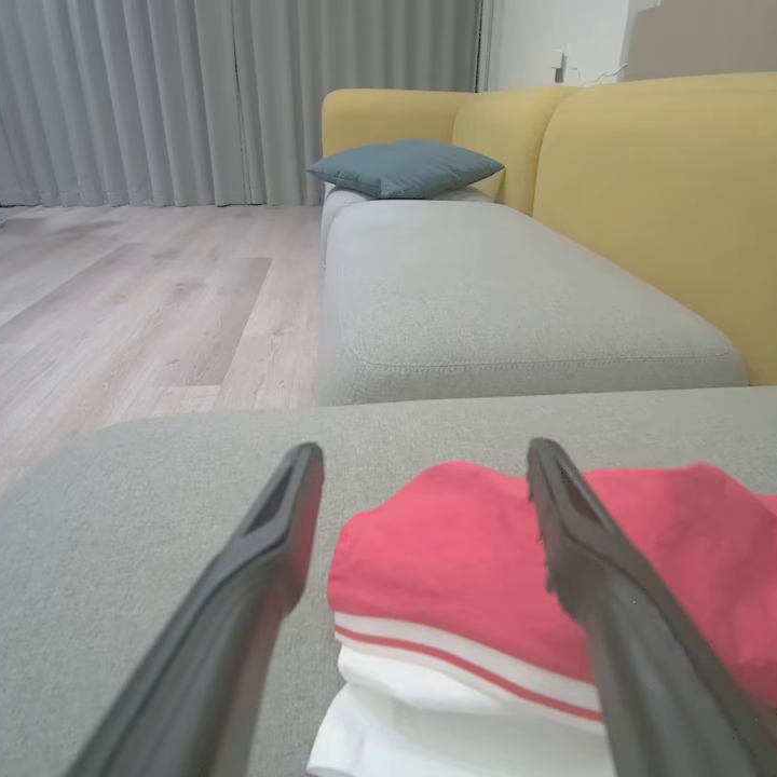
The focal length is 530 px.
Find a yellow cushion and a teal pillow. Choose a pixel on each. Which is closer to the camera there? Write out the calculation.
Yellow cushion: pixel (501, 120), depth ≈ 182.1 cm
Teal pillow: pixel (405, 168), depth ≈ 159.4 cm
Depths: 159.4 < 182.1
Answer: teal pillow
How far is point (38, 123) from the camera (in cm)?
306.7
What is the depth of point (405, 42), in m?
3.16
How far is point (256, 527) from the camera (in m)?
0.09
